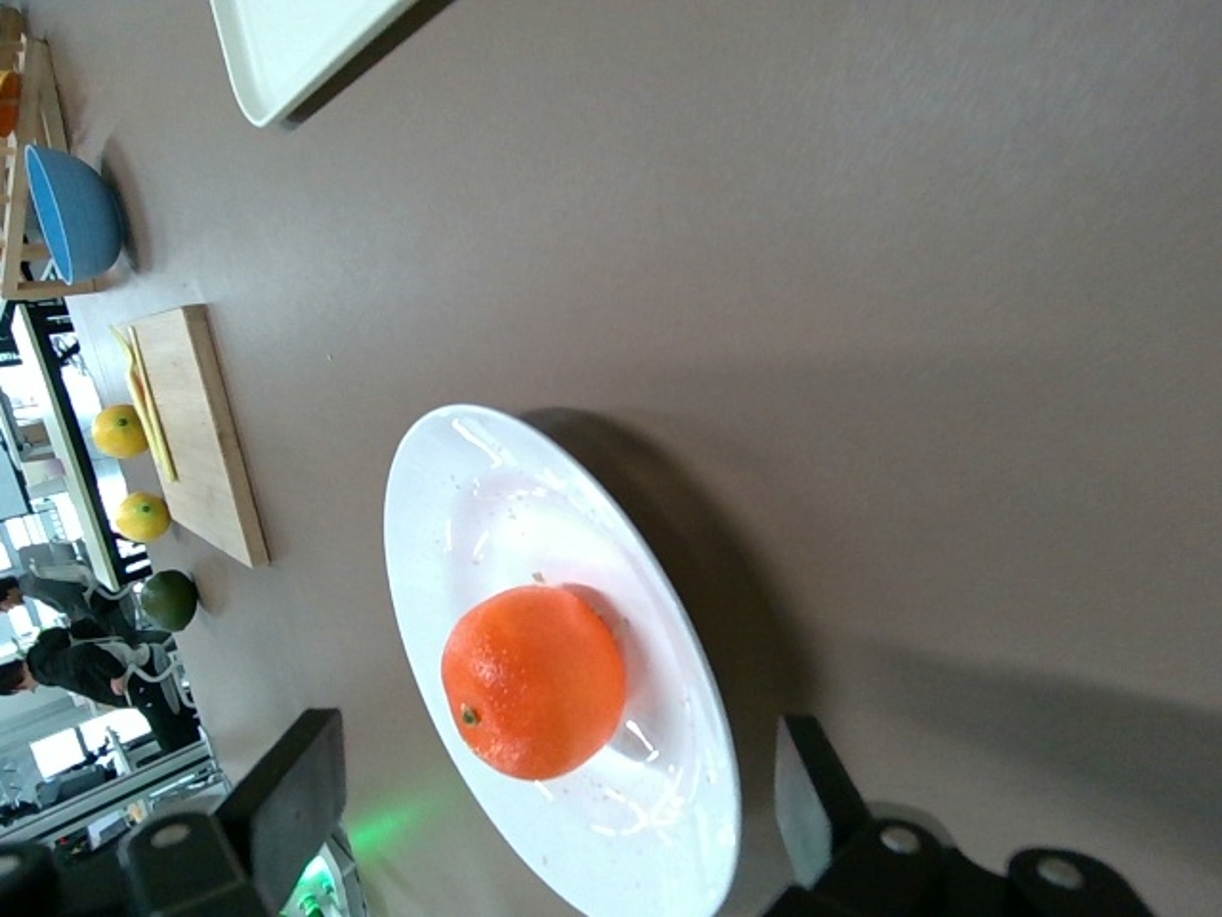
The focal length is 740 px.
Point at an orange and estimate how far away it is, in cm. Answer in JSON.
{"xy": [535, 682], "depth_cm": 26.7}
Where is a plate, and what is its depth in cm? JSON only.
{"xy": [478, 516], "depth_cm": 33.5}
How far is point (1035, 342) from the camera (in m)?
0.162
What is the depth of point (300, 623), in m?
0.657
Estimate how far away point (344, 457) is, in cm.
47.5
